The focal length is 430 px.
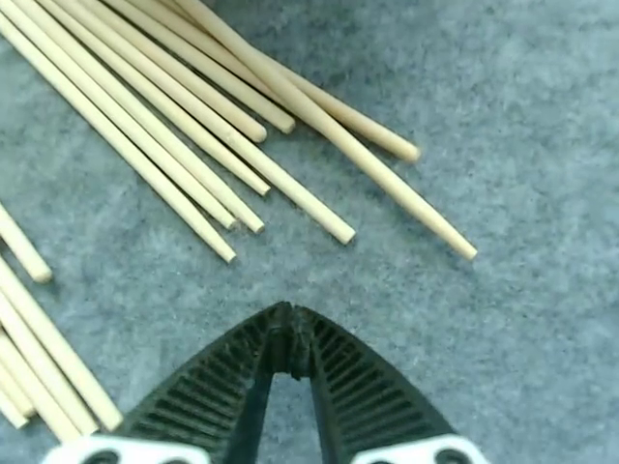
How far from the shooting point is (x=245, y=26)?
0.516 ft

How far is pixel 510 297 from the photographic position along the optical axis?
13.6cm

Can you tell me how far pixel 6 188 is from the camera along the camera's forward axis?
0.155 meters

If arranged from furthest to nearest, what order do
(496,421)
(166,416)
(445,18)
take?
(445,18), (496,421), (166,416)

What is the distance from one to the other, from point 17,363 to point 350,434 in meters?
0.117

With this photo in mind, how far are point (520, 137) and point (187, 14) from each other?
0.400ft

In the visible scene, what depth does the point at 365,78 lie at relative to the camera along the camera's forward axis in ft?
0.494

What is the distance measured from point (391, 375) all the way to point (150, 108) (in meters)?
0.123

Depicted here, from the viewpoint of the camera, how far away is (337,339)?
4.33 inches

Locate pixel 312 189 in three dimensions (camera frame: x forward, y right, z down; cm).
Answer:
(14.6, -0.3, -1.4)

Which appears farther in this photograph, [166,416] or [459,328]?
[459,328]

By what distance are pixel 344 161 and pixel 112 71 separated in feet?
0.303

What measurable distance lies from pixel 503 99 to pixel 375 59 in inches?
1.77

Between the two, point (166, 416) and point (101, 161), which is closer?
point (166, 416)

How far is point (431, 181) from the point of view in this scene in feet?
0.471

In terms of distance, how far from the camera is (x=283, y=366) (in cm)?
11.6

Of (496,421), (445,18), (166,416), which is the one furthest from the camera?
(445,18)

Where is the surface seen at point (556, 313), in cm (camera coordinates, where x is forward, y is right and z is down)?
(13.4, 7.2, 2.5)

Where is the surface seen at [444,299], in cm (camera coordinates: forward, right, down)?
(13.7, 3.9, 2.1)

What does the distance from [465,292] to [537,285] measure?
0.022 meters

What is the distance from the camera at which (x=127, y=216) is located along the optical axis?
15.0cm

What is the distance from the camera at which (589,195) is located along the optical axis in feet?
0.457

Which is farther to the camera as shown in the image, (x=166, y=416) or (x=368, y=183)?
(x=368, y=183)
